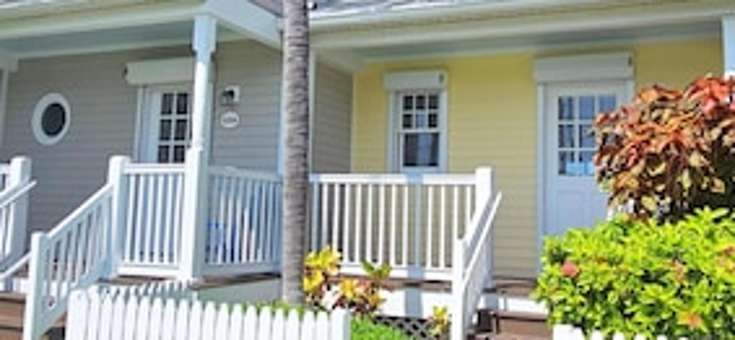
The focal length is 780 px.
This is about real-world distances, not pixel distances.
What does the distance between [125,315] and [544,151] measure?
505 cm

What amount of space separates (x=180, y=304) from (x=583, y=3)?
4.45 m

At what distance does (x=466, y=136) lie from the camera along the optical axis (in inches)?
359

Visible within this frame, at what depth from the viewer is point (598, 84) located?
8.56 m

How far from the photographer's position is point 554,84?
8701mm

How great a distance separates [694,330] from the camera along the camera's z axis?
13.1ft

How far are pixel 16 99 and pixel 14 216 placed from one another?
3.39 metres

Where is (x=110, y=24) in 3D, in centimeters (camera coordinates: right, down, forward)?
(-268, -153, 819)

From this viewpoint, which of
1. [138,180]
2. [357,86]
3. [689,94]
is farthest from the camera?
[357,86]

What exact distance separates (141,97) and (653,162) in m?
6.71

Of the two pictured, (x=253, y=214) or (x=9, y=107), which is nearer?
(x=253, y=214)

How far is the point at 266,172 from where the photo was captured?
8.49 metres

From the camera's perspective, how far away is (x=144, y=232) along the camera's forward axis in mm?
7524

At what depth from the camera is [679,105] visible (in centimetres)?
560

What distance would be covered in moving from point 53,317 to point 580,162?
549 cm

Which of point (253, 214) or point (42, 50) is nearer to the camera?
point (253, 214)

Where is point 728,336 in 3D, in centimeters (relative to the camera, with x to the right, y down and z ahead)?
(184, 84, 400)

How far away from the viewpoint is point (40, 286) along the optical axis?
6.67 m

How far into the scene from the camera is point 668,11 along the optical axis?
22.6 feet

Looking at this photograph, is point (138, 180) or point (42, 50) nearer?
point (138, 180)

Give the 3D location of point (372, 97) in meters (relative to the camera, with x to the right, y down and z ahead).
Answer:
(0.07, -0.91, 9.65)

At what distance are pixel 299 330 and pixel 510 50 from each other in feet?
16.4

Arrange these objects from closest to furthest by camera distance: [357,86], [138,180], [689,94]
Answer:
[689,94], [138,180], [357,86]
